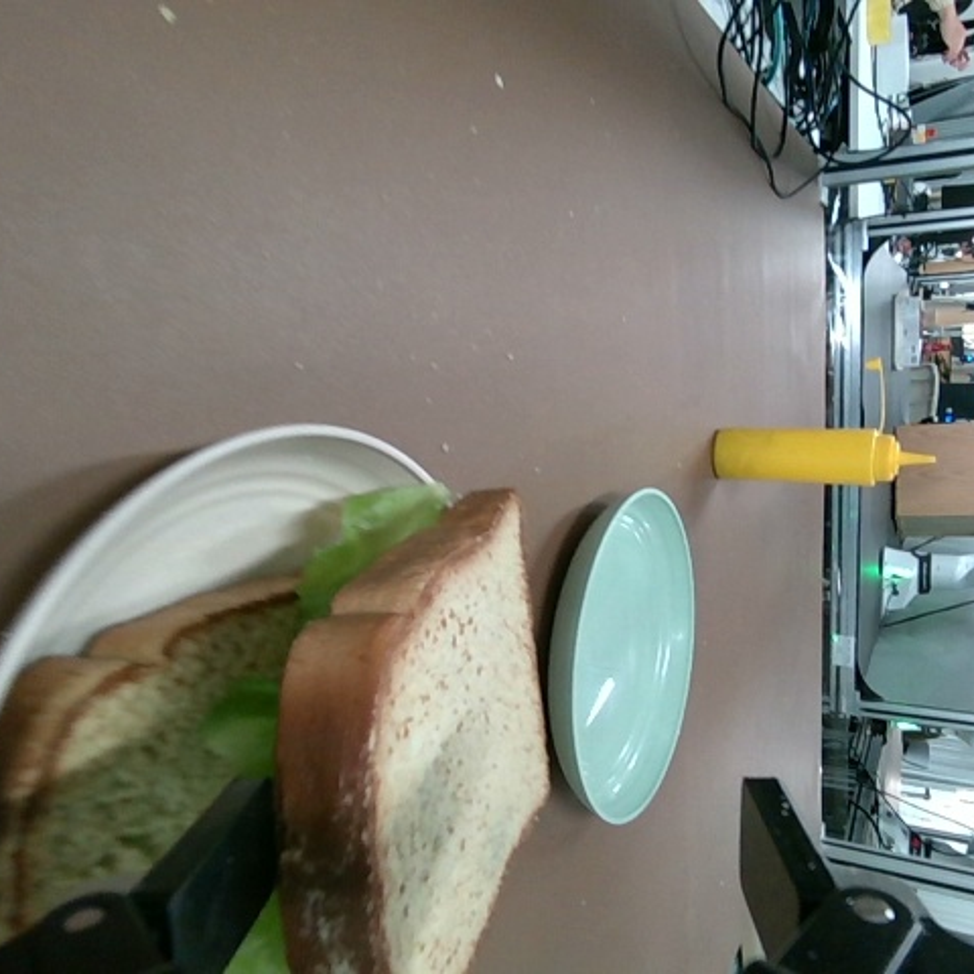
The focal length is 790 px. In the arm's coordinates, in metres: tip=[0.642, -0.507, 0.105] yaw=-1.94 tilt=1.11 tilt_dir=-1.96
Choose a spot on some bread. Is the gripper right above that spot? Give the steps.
Bread: at (412, 782)
Where the gripper would land: (425, 772)
Gap right in the image: about -0.006 m
Gap up in the image: about 0.001 m
Image right, in the arm's axes = (cos(yaw), sin(yaw)) = (cos(-1.94), sin(-1.94)) = (-0.361, -0.933)
Image up, in the arm's axes = (-sin(yaw), cos(yaw)) = (0.933, -0.361)
Move = gap right * image right + gap up * image up = -0.006 * (-0.361, -0.933) + 0.001 * (0.933, -0.361) = (0.003, 0.005) m
Target = tip + move = (0.642, -0.507) + (0.003, 0.005) = (0.645, -0.502) m
Length of the move = sqrt(0.003^2 + 0.005^2) = 0.006 m
Lined up (within 0.02 m)? 0.006 < 0.02, so yes
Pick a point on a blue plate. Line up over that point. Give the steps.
Blue plate: at (623, 619)
Where the gripper would land: (425, 772)
Gap right in the image: about 0.328 m
Gap up in the image: about -0.054 m (measured parallel to the ground, though from here the point appears above the landing spot)
Image right, in the arm's axes = (cos(yaw), sin(yaw)) = (cos(-1.94), sin(-1.94)) = (-0.361, -0.933)
Image up, in the arm's axes = (-sin(yaw), cos(yaw)) = (0.933, -0.361)
Move = gap right * image right + gap up * image up = 0.328 * (-0.361, -0.933) + (-0.054) * (0.933, -0.361) = (-0.169, -0.287) m
Target = tip + move = (0.642, -0.507) + (-0.169, -0.287) = (0.473, -0.794) m
Length of the move = sqrt((-0.169)^2 + (-0.287)^2) = 0.333 m
Lined up before moving (within 0.02 m)? 0.333 >= 0.02, so no
